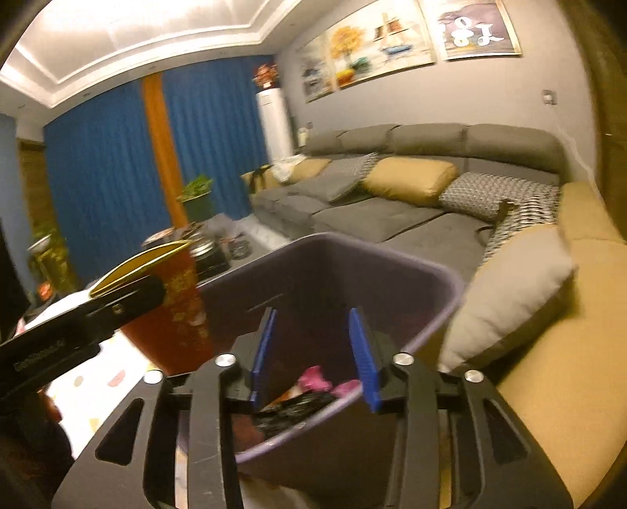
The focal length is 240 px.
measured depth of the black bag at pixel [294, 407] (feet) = 0.7
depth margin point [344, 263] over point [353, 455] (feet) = 0.6
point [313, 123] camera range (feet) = 9.1
